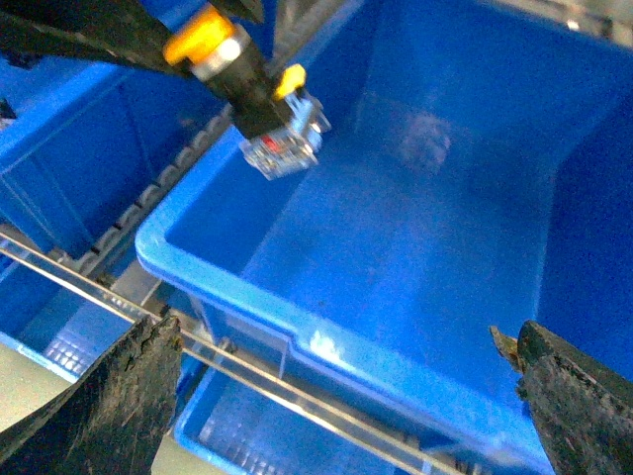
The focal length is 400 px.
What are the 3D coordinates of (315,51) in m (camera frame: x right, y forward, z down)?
(-0.002, 0.363, -0.176)

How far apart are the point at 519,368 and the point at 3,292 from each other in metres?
0.85

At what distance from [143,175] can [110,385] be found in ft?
1.35

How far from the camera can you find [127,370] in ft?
0.26

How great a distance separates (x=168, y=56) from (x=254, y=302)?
0.12 m

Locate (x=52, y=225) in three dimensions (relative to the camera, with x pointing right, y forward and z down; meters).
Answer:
(-0.233, 0.344, -0.015)

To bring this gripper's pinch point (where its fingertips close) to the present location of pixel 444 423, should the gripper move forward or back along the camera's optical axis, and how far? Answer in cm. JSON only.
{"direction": "forward", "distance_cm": 9.3}

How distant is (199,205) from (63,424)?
8.03 inches

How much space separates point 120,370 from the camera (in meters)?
0.08

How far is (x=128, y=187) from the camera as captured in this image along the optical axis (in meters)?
0.42

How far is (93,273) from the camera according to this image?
1.276ft

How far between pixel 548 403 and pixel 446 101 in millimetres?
564

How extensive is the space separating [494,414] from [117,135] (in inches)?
14.61

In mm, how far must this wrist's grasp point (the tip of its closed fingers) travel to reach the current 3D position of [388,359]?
115

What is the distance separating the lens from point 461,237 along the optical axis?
0.49 m

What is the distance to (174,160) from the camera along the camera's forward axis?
484 mm

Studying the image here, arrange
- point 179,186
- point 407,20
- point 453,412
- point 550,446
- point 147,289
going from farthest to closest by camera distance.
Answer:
point 407,20, point 147,289, point 179,186, point 453,412, point 550,446

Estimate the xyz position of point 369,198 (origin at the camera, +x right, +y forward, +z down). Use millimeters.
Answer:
(67, 504, -56)

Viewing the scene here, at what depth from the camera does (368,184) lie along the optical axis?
0.52m

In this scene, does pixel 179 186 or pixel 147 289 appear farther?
pixel 147 289

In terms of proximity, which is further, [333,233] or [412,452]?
[333,233]

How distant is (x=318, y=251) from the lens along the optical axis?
447mm

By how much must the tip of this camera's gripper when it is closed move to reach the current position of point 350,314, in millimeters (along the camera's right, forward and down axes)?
(27, 311, 52)

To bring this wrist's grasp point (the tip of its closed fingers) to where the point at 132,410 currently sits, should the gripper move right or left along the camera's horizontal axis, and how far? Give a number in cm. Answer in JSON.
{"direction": "left", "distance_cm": 4.5}

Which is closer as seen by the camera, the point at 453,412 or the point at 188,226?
the point at 453,412

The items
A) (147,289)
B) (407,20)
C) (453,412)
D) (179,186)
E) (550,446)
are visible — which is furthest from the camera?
(407,20)

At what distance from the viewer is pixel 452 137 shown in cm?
59.2
